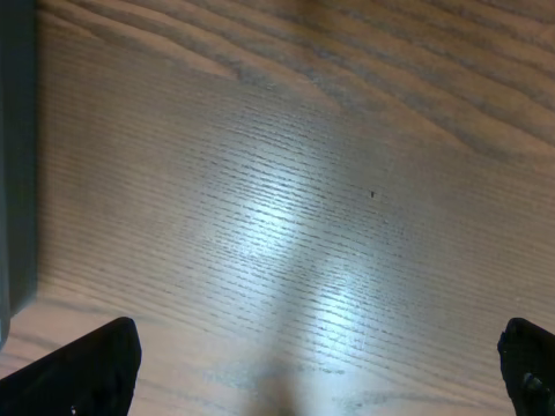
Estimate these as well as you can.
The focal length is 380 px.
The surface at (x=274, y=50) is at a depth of 19.9 cm.
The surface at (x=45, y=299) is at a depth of 29.3 cm.
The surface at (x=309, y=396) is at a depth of 29.1 cm.
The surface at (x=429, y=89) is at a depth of 19.2 cm.
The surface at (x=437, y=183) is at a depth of 21.0 cm.
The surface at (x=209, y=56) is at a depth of 20.6 cm.
